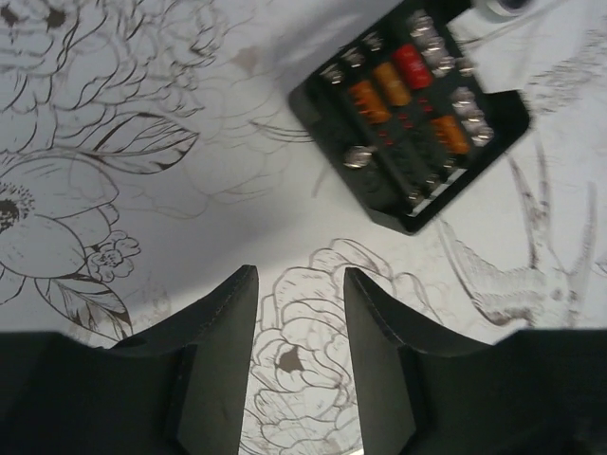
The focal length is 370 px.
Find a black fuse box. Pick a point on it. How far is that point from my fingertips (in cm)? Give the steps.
Where the fingertips would meet: pixel (288, 273), depth ≈ 15.0 cm
Black fuse box: pixel (396, 111), depth ≈ 16.6 cm
Ahead = object depth - fingertip depth = 16.6 - 15.0 = 1.6 cm
Right of the fingertips ≈ 4.8 cm
Down from the fingertips ≈ -7.1 cm
Total distance = sqrt(ahead^2 + right^2 + down^2) = sqrt(1.6^2 + 4.8^2 + (-7.1)^2) = 8.7 cm
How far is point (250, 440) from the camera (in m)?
0.20
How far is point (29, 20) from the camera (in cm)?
14.6
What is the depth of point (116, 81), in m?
0.16
